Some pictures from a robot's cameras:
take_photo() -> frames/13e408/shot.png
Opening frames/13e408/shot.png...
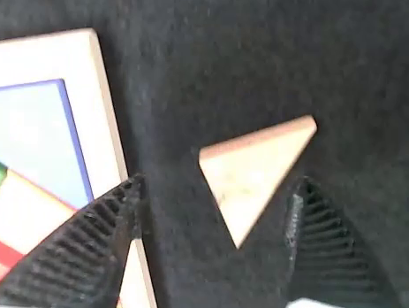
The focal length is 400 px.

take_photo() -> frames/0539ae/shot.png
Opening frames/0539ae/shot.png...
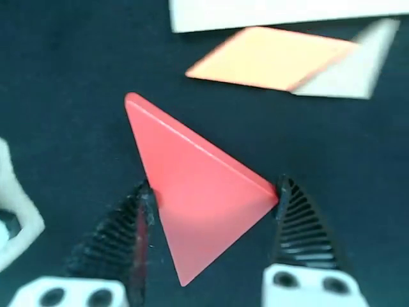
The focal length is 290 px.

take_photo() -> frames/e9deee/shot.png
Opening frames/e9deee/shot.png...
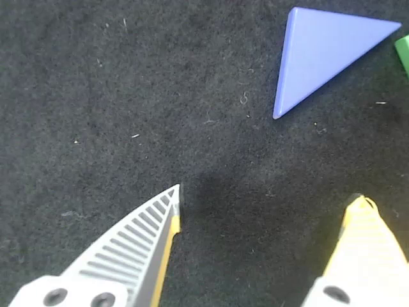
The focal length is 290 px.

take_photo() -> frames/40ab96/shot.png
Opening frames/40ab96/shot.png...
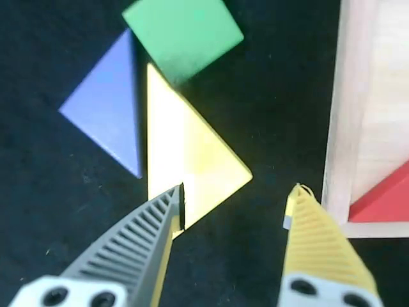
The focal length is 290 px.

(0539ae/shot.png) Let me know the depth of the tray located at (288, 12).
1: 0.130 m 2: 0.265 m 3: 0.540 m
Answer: 1: 0.130 m
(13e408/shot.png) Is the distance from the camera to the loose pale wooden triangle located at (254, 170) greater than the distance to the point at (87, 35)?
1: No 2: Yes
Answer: 2: Yes
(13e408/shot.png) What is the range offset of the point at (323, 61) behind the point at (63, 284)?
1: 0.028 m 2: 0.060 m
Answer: 1: 0.028 m
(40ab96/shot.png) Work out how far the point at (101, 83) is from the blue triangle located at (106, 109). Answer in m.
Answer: 0.011 m
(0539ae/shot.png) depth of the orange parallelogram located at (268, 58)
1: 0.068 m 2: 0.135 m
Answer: 2: 0.135 m
